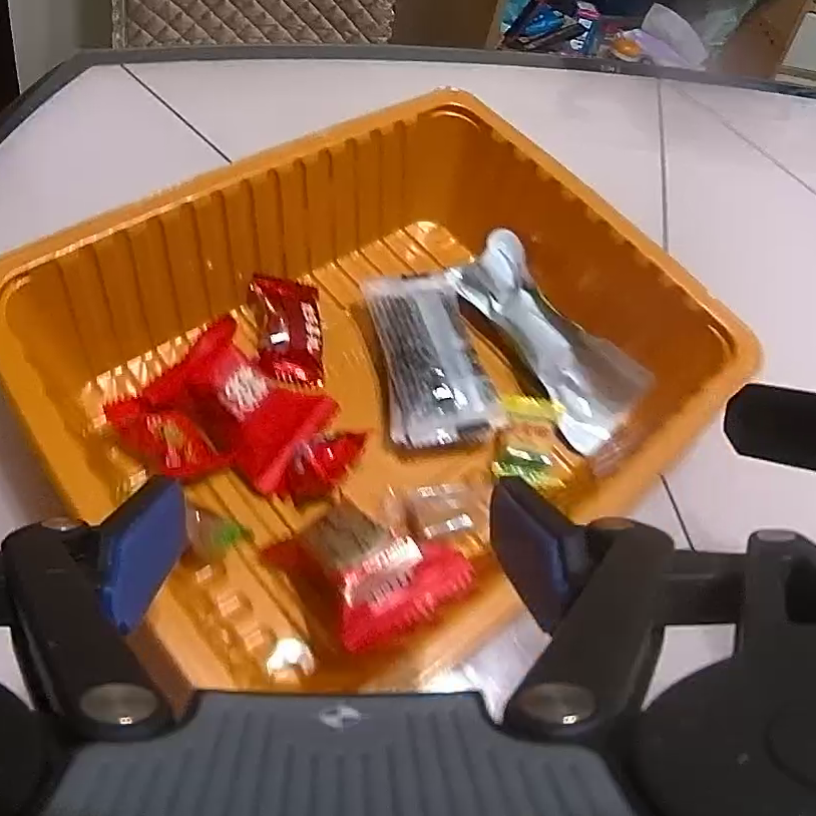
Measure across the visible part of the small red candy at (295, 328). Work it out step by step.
Physical size ≈ 2.8 cm
Opposite edges: (260, 332), (321, 326)
Size in the image = √((321 − 260)² + (332 − 326)²) = 61 px
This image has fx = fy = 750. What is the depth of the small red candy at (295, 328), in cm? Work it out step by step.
Depth = focal length × physical size / size in the image = 750 × 2.8 / 61 = 34.4 cm
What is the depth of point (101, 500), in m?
0.215
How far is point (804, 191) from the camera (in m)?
0.510
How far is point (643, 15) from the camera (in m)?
1.162
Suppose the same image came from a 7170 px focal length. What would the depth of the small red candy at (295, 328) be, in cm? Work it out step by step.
Depth = focal length × physical size / size in the image = 7170 × 2.8 / 61 = 329.1 cm
